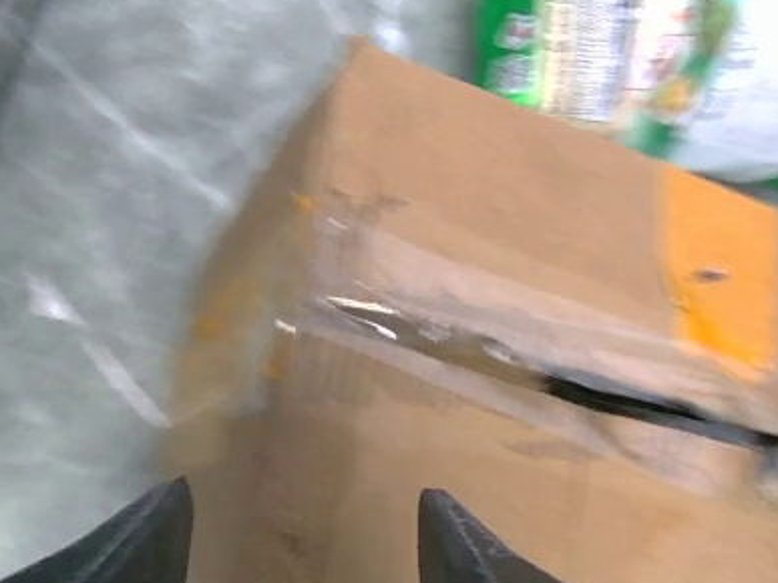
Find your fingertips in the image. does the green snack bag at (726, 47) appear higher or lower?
higher

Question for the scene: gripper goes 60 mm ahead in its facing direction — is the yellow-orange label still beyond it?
yes

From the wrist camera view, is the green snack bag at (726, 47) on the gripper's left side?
no

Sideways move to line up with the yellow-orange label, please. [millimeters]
right 124 mm

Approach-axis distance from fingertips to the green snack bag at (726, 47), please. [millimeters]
approx. 316 mm

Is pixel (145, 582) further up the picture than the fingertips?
no

